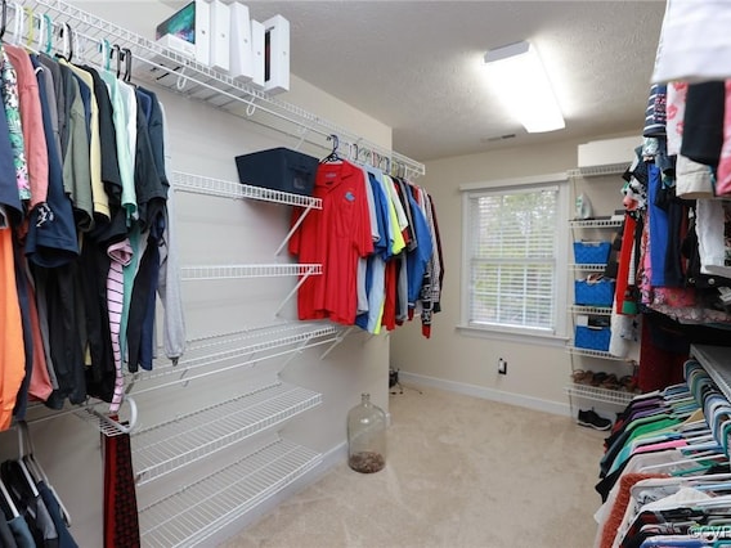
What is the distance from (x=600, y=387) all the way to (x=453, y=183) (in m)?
2.22

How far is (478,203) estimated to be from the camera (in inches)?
160

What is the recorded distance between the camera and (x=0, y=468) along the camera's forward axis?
114 cm

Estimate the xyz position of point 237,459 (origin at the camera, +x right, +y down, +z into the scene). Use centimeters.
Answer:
(-65, 94, 207)

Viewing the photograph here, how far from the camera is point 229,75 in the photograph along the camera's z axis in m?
1.59

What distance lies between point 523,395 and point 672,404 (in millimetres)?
2312

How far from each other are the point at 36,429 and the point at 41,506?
0.40 metres

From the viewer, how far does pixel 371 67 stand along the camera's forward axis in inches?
88.8

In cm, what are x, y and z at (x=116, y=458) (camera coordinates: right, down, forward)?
(-84, 62, 136)

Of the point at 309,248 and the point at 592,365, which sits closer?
the point at 309,248

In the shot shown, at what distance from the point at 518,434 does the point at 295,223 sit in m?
2.37

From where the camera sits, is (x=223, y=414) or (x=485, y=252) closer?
(x=223, y=414)

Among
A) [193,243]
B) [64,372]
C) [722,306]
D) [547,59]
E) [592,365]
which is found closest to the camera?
[64,372]

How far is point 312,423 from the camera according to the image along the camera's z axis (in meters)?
2.53

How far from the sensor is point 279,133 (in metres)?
2.26

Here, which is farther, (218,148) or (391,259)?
(391,259)

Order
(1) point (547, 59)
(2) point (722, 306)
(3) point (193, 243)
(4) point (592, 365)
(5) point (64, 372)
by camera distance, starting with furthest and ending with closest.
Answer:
1. (4) point (592, 365)
2. (1) point (547, 59)
3. (3) point (193, 243)
4. (2) point (722, 306)
5. (5) point (64, 372)

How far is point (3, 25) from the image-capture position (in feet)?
3.27

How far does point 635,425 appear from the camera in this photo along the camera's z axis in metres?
1.55

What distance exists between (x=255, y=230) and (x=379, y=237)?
2.08 ft

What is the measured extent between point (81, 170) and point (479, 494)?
2447 mm

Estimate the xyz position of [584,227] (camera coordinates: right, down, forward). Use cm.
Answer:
(179, -39, 342)

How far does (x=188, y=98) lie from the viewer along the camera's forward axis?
1.78 m
